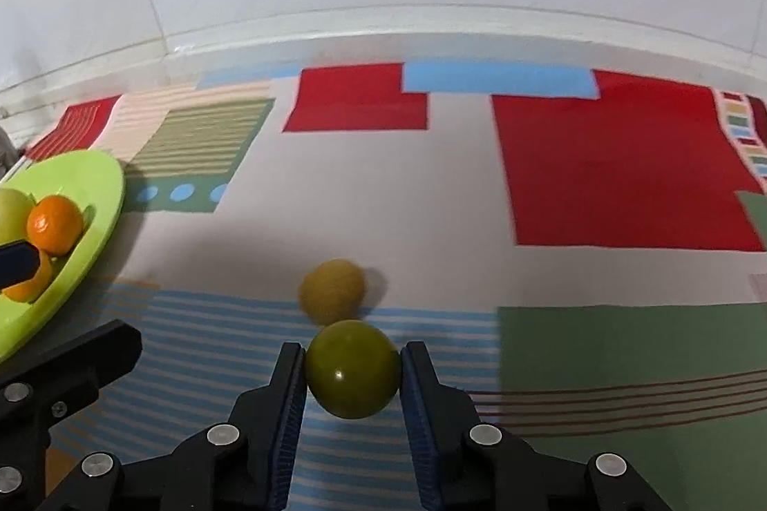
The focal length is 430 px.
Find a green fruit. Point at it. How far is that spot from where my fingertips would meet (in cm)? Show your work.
Where the fingertips would meet: pixel (356, 356), depth ≈ 12.9 cm
Green fruit: pixel (352, 364), depth ≈ 10.7 cm
Forward = object depth − fingertip depth = 10.7 − 12.9 = -2.2 cm
Right of the fingertips ≈ -0.1 cm
Down from the fingertips ≈ -0.4 cm
Total distance = √(forward² + right² + down²) = √((-2.2)² + (-0.1)² + (-0.4)²) = 2.2 cm
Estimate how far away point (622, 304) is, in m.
0.17
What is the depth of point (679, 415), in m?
0.12
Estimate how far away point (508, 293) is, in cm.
18.1
